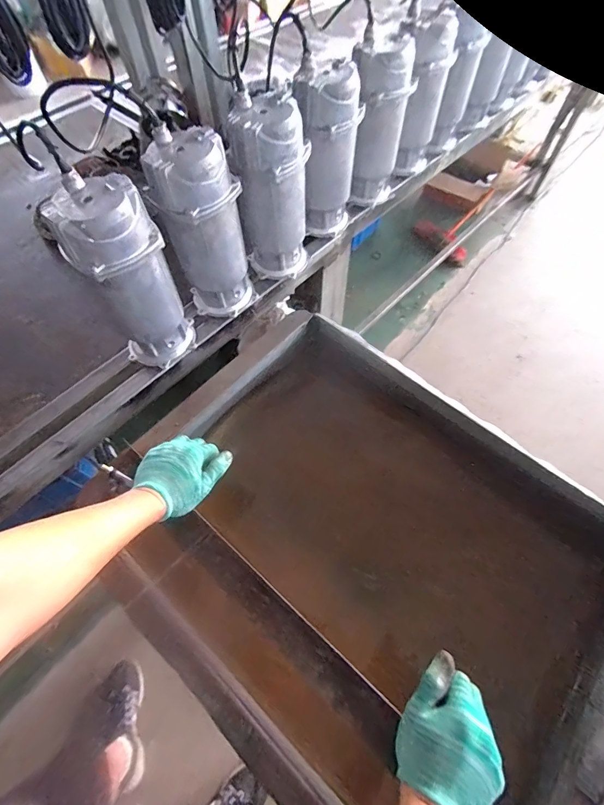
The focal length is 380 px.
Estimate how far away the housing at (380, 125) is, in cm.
85.3
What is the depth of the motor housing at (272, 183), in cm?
73.1
